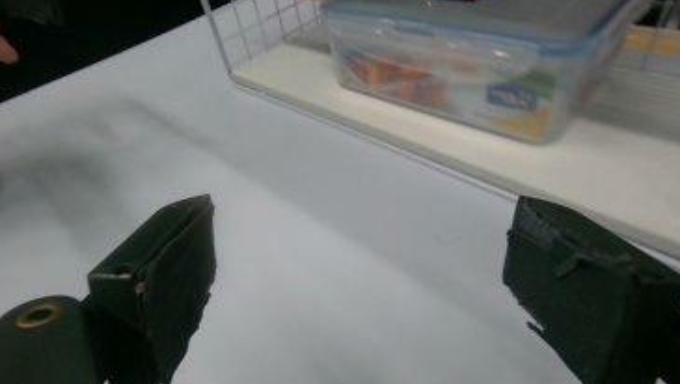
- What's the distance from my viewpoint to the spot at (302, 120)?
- About 354 millimetres
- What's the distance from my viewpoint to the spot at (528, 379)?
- About 173 millimetres
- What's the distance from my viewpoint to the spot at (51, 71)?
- About 547 millimetres
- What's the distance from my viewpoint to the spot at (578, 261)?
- About 75 millimetres
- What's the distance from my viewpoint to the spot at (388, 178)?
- About 282 millimetres
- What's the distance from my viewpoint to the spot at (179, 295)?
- About 74 millimetres
